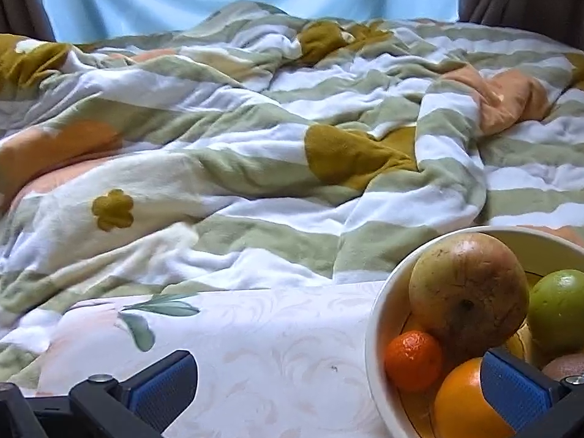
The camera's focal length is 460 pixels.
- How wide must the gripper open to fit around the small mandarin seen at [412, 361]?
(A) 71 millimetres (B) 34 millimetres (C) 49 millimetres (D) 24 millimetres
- (B) 34 millimetres
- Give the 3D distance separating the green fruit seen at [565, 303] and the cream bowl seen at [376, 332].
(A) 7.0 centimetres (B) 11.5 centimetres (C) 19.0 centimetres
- (B) 11.5 centimetres
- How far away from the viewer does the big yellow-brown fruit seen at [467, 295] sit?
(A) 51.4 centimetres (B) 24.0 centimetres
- (B) 24.0 centimetres
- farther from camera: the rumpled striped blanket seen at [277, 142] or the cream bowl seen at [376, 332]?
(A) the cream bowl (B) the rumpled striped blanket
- (B) the rumpled striped blanket
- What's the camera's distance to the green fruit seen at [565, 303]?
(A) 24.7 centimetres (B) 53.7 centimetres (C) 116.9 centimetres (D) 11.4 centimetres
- (A) 24.7 centimetres
